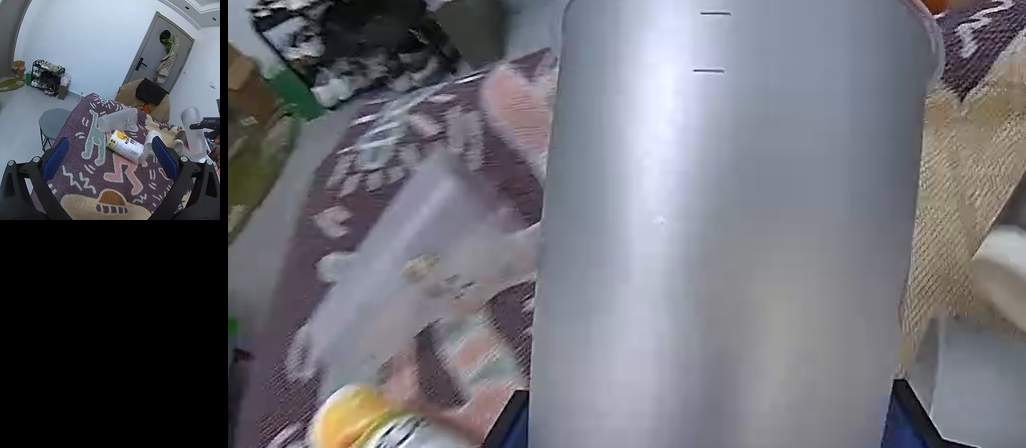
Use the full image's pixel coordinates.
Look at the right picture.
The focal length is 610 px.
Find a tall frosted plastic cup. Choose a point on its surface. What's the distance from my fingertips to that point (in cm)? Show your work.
Where the fingertips would meet: at (710, 401), depth ≈ 12.9 cm
Tall frosted plastic cup: at (707, 329), depth ≈ 8.6 cm
Forward = object depth - fingertip depth = 8.6 - 12.9 = -4.3 cm
Right of the fingertips ≈ -0.1 cm
Down from the fingertips ≈ -2.3 cm
Total distance = sqrt(forward^2 + right^2 + down^2) = sqrt((-4.3)^2 + (-0.1)^2 + (-2.3)^2) = 4.9 cm
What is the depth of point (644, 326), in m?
0.088
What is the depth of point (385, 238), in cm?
32.7
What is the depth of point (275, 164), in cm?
187.8
